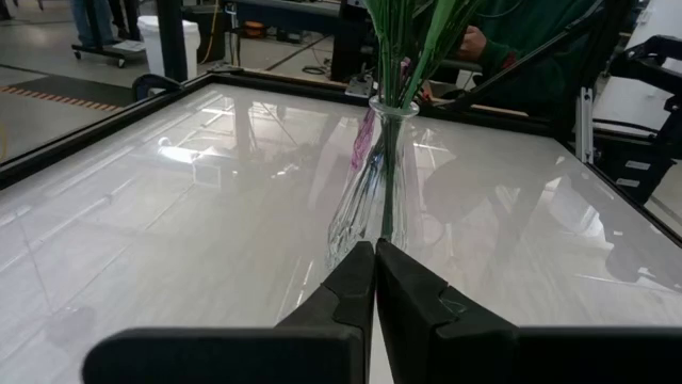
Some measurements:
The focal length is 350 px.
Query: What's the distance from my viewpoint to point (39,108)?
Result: 9 feet
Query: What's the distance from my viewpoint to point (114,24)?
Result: 13 feet
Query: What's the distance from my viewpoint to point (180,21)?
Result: 8 feet
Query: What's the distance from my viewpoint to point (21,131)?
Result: 8 feet
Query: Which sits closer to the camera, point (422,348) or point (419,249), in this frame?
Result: point (422,348)
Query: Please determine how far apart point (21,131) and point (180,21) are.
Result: 5 feet
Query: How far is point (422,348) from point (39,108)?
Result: 12 feet
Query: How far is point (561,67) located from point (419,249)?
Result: 2 feet
